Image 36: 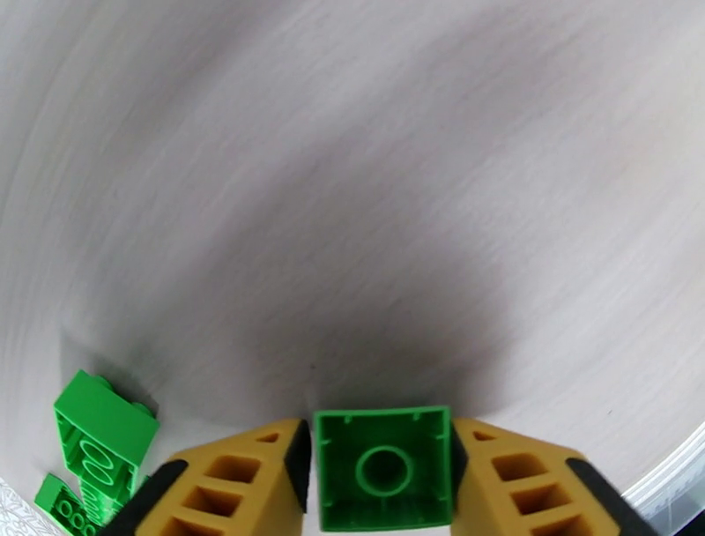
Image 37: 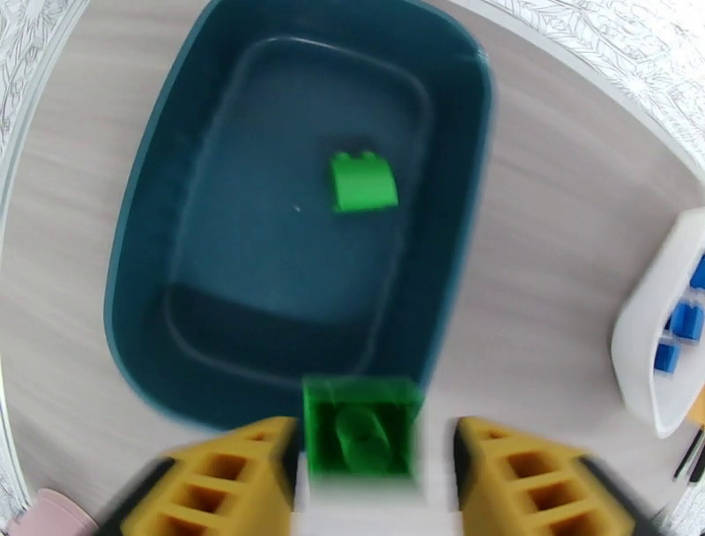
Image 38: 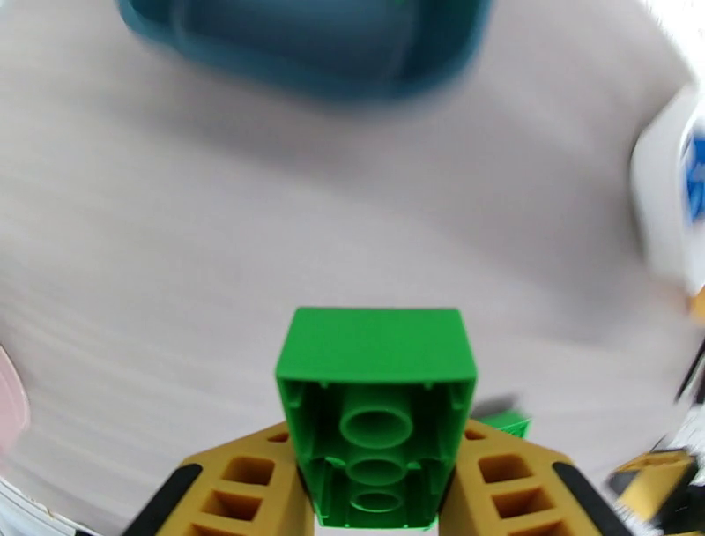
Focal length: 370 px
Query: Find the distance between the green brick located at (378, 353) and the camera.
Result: 2.3 in
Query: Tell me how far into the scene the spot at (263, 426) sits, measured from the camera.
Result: 8.2 in
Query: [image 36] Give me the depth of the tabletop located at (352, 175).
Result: 2.7 in
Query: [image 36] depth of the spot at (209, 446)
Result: 2.6 in
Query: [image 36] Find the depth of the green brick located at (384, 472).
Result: 3.2 in
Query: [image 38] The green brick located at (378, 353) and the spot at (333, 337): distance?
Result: 0.3 in
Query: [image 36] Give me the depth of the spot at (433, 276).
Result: 3.1 in
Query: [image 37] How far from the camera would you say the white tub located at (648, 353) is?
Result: 8.6 in
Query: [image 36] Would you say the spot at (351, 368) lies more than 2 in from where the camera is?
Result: Yep
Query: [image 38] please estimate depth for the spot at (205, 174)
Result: 6.8 in
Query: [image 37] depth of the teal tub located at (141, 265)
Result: 6.5 in
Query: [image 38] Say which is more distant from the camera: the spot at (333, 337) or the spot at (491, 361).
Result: The spot at (491, 361)
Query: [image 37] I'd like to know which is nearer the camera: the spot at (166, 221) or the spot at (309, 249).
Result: The spot at (166, 221)
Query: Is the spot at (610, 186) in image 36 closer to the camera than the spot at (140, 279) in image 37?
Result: Yep
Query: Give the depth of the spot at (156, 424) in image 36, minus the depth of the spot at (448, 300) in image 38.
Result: -5.5 in
